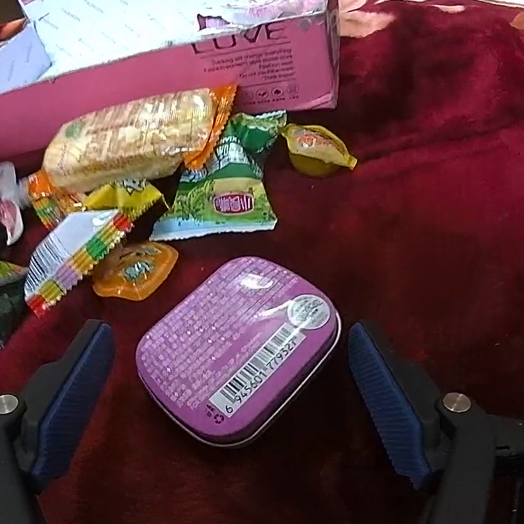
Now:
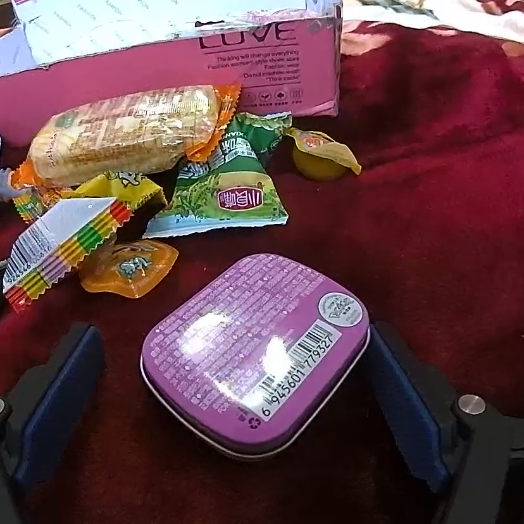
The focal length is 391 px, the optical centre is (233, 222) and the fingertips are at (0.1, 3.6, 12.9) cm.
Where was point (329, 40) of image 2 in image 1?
[321, 35]
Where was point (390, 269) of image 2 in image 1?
[374, 267]
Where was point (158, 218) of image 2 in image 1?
[162, 220]
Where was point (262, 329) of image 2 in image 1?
[234, 333]
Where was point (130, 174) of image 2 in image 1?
[135, 181]
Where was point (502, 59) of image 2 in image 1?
[507, 42]
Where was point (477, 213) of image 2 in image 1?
[464, 215]
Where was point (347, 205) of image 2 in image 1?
[337, 204]
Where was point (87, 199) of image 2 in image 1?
[93, 212]
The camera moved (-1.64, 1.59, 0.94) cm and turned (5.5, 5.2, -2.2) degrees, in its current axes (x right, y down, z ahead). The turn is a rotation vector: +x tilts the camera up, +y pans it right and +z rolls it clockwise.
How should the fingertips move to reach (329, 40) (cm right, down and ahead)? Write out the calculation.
In image 1: (321, 35)
Lens distortion: large, but it has little effect on this depth
Without the rotation = (321, 35) rotated by (-5.5, -5.2, 2.2) degrees = (288, 84)
Shift in y = 84 - 40 = 44 px
Pixels from centre = 84 - 222 = -138 px
Depth = (focal length * move down - pixels from centre * move ahead) / shift = (391 * 1.59 - (-138) * 0.94) / 44 = (621.69 - (-129.72)) / 44 = 751.41 / 44 = 17.1 cm
Right of the camera ≈ 4.7 cm
Down from the camera ≈ -8.9 cm
Offset = (right, down, depth) - fingertips = (4.7, -8.9, 17.1) - (0.1, 3.6, 12.9) = (4.6, -12.5, 4.2) cm
Between the fingers? no
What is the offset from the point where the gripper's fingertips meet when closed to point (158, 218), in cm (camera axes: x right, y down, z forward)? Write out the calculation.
In image 1: (162, 220)
Lens distortion: small
Without the rotation = (162, 220) rotated by (-5.5, -5.2, 2.2) degrees = (124, 255)
Shift in y = 255 - 218 = 37 px
Pixels from centre = 255 - 222 = 33 px
Depth = (focal length * move down - pixels from centre * move ahead) / shift = (391 * 1.59 - 33 * 0.94) / 37 = (621.69 - 31.02) / 37 = 590.67 / 37 = 16.0 cm
Right of the camera = (x - centre x) * depth / focal length = (158 - 233) * 16.0 / 391 = -3.1 cm
Down from the camera = (y - centre y) * depth / focal length = (218 - 222) * 16.0 / 391 = -0.2 cm
Offset = (right, down, depth) - fingertips = (-3.1, -0.2, 16.0) - (0.1, 3.6, 12.9) = (-3.2, -3.8, 3.1) cm
Between the fingers? no
